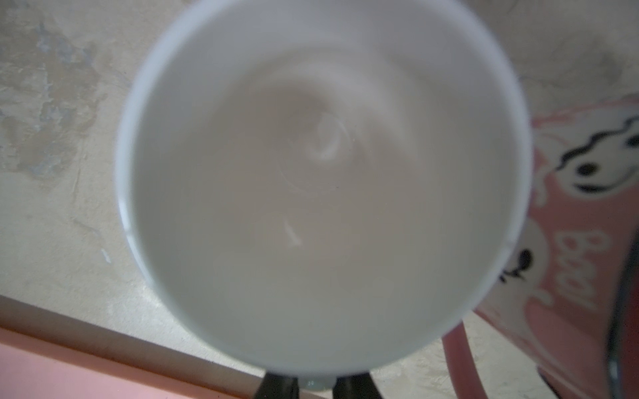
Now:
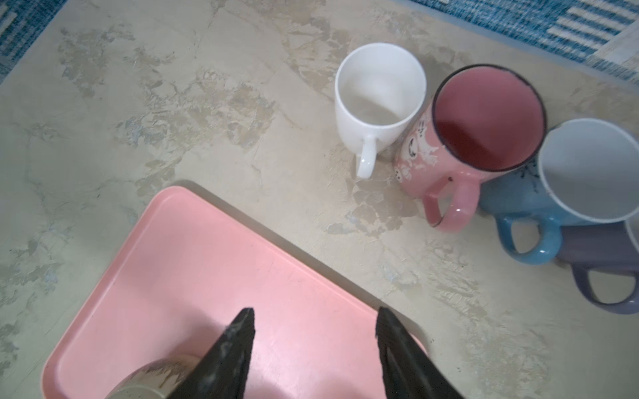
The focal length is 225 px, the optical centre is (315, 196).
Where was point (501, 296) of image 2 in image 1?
[503, 368]
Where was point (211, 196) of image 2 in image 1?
out of view
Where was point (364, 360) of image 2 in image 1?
out of view
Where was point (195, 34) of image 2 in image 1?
out of view
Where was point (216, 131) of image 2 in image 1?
out of view
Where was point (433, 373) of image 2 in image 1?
on the gripper
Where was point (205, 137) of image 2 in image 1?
out of view
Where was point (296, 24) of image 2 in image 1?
out of view
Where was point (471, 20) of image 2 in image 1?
out of view
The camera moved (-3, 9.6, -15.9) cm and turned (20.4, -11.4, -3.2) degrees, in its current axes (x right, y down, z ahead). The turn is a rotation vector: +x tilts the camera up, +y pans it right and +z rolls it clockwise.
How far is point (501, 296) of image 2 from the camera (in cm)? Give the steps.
Same point in image 1: (503, 368)
Lens distortion: small, but non-square pixels can throw off triangulation
Depth by eye ~ 25.8 cm
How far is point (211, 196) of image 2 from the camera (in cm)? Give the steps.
Same point in image 1: out of view, so can't triangulate
Depth by eye ~ 30.0 cm
